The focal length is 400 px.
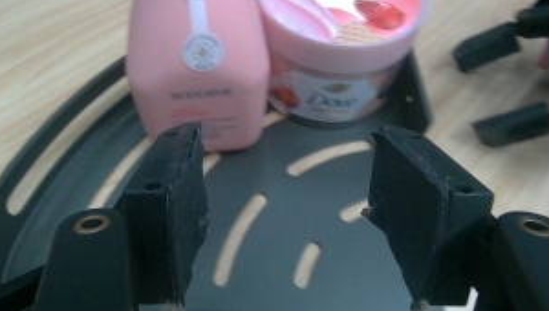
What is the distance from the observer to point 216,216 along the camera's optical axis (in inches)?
8.72

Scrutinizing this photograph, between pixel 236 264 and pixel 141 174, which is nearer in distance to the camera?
pixel 141 174

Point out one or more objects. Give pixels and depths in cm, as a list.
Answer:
- dark slotted tray [268,280]: 20.5 cm
- pink jar [341,24]: 20.8 cm
- pink bottle [196,52]: 16.9 cm

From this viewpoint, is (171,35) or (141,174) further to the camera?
(171,35)

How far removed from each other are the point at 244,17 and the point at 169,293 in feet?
0.429

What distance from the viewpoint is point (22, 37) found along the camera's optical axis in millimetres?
291

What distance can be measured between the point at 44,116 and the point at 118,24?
9.8cm

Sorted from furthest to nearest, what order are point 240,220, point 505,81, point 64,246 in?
1. point 505,81
2. point 240,220
3. point 64,246

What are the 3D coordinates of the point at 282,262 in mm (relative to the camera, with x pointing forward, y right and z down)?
(210, 4, 56)

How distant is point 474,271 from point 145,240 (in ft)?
0.207

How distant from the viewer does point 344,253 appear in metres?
0.215

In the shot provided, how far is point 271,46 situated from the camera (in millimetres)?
220

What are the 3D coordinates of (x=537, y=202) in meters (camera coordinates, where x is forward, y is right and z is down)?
(0.241, 0.154, 0.027)

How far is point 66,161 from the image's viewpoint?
22.9cm

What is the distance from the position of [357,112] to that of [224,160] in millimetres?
87

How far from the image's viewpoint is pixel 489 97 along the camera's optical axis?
284 millimetres

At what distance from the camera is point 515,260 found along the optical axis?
6.5 cm

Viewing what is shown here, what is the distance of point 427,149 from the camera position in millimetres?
93
